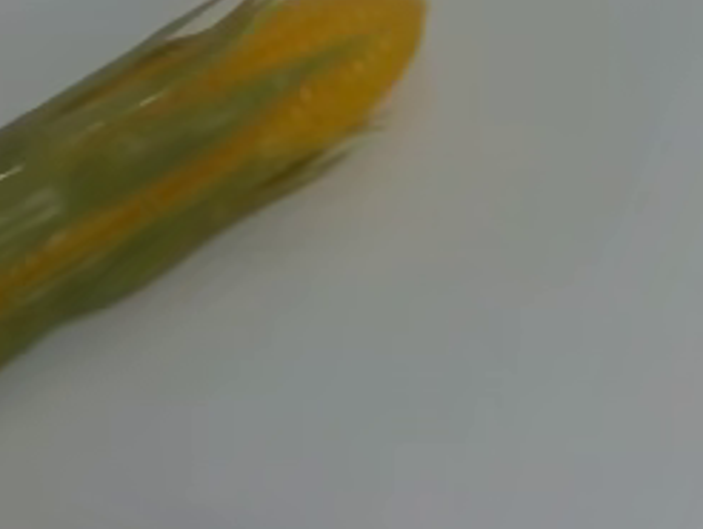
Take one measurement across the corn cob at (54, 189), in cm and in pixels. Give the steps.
Actual size ~ 4.8 cm
Edge pixels: (14, 120), (117, 299)
Size in pixels = sqrt((117 - 14)**2 + (299 - 120)**2) = 207 px
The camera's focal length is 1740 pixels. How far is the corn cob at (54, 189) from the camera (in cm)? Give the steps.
Depth = focal length * actual size / size in pixels = 1740 * 4.8 / 207 = 40.3 cm
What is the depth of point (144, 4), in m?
0.47
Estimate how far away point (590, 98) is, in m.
0.45
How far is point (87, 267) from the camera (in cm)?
39.7
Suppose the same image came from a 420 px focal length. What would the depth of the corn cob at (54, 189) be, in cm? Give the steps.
Depth = focal length * actual size / size in pixels = 420 * 4.8 / 207 = 9.7 cm
